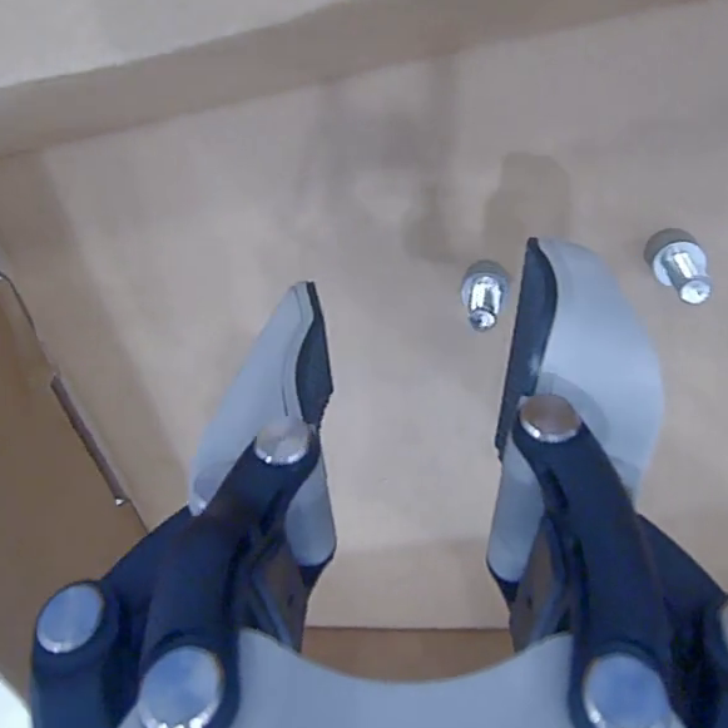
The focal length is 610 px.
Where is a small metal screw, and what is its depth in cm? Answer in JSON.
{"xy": [674, 253], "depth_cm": 14.1}
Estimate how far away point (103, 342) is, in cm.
18.5
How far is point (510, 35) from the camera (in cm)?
13.0
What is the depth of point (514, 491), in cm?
8.6
